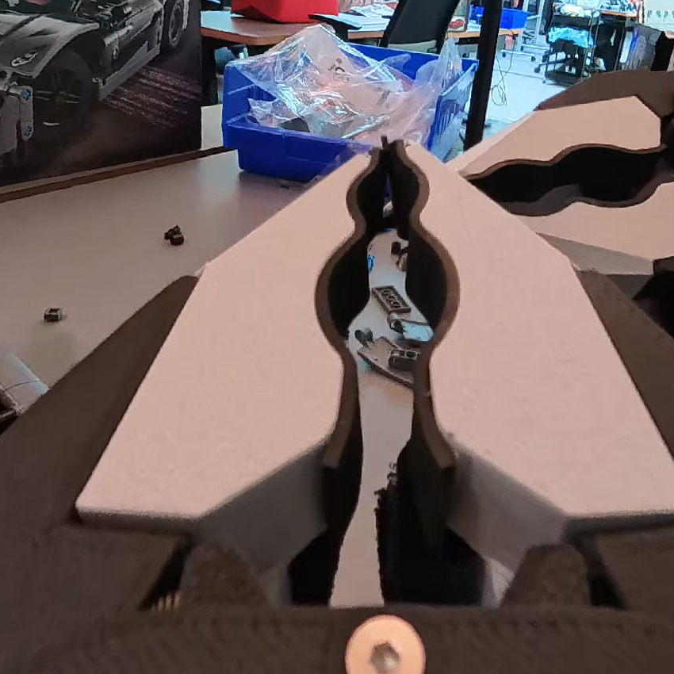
> If I'm looking through this camera, how far away is the blue bin @ [288, 140] in cm? Leave out the unit.
58.0
> If I'm looking through this camera, how far away is the surface at [451, 541] in cm? Leave out the unit.
24.1
> If I'm looking through this camera, how far away is the surface at [491, 299] in cm? Leave out the unit.
8.9
> If I'm looking through this camera, how far away is the surface at [432, 208] in cm? Leave out the unit.
10.6
> If I'm looking through this camera, how far away is the surface at [641, 288] in cm? Leave out the unit.
16.1
> If I'm looking through this camera, how far away is the surface at [189, 447] in cm? Leave out the unit.
7.5
> What's the distance from my viewpoint to the surface at [130, 269] in cm? Leave out the unit.
44.7
> depth from camera for the surface at [403, 307]
[cm] Leave out the unit.
41.8
